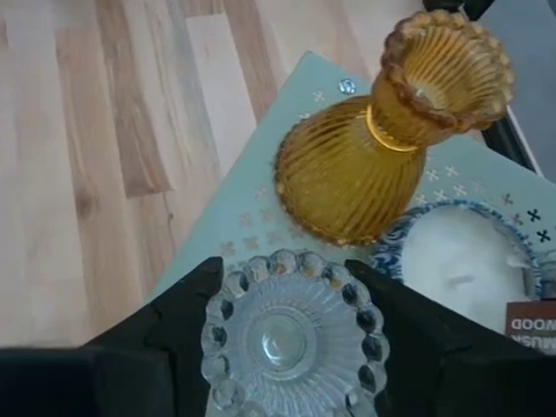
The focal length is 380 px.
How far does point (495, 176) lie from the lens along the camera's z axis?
0.192 metres

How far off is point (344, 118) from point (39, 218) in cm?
28.0

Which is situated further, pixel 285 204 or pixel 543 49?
pixel 543 49

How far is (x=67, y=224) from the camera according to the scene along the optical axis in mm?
305

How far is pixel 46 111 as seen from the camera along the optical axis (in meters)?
0.330

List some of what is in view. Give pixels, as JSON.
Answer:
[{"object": "clear glass holder", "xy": [285, 338]}, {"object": "amber glass holder", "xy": [357, 174]}]

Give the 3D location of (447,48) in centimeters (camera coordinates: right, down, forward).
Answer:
(4.6, -4.4, 10.6)

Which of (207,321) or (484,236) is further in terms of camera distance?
(484,236)

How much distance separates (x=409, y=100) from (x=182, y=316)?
0.079 metres

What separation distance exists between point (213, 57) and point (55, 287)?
260 millimetres

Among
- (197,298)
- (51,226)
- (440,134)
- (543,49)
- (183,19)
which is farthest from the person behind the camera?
(543,49)

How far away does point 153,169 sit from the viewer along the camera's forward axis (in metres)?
0.331

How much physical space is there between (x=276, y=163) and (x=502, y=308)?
0.108 m

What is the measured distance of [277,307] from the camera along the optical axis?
8.6 cm

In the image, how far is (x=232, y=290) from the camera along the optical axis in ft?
0.274

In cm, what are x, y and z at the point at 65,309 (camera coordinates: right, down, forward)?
(-17.0, 8.1, 28.6)

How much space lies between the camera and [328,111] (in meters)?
0.158

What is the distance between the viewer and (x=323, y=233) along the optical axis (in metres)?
0.169
